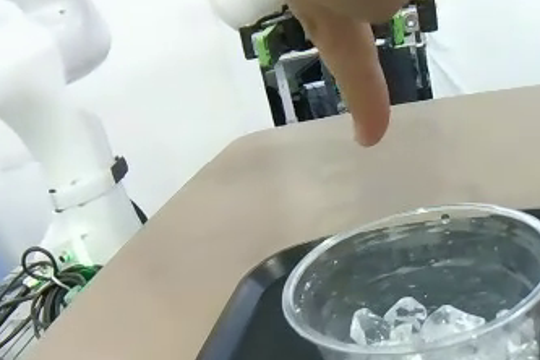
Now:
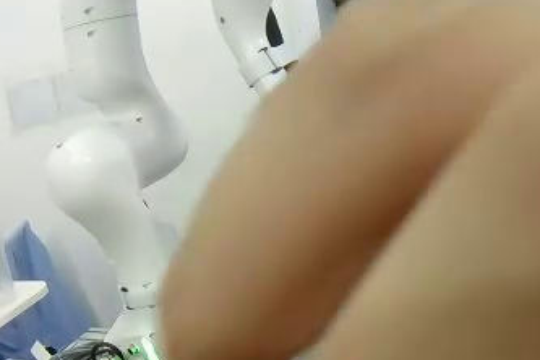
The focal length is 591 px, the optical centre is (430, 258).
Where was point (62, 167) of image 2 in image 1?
out of view
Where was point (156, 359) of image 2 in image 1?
[89, 261]
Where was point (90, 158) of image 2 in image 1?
[11, 47]
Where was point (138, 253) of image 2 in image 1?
[64, 148]
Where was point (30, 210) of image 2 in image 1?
out of view
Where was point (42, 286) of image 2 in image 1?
out of view
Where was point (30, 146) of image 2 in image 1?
out of view
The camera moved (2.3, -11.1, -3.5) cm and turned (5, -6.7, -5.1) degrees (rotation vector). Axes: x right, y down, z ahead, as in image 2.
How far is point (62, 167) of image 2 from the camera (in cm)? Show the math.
In image 1: out of view, so can't triangulate
Depth by eye ≈ 63.0 cm
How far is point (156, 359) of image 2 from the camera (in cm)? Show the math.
In image 1: (89, 261)
Lens distortion: too large to triangulate
Depth by eye ≈ 76.8 cm
